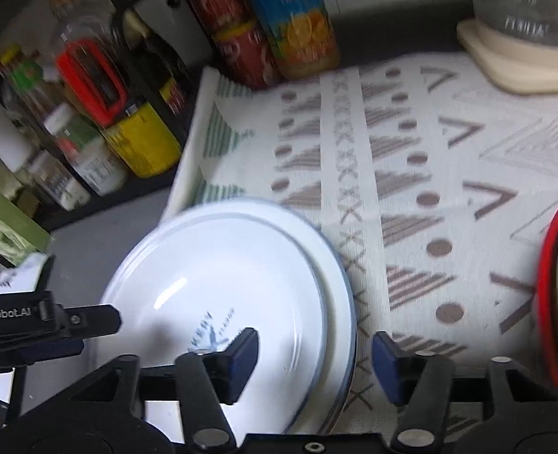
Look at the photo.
How much larger is the depth of the plates at pixel (229, 282) than that of the red-rimmed bowl at pixel (547, 295)? Use a full sentence.

The difference in camera distance, the plates at pixel (229, 282) minus the red-rimmed bowl at pixel (547, 295), is 13.0 centimetres.

Compute the depth of the patterned cloth at pixel (422, 169) in camera coordinates. Use a full sentence.

The picture puts the patterned cloth at pixel (422, 169) at a depth of 26.3 centimetres.

In terms of depth, which comes first from the camera: the spot at (416, 271) or the spot at (496, 57)? Use a full sentence.

From the camera's viewpoint, the closer of the spot at (416, 271) and the spot at (496, 57) is the spot at (416, 271).

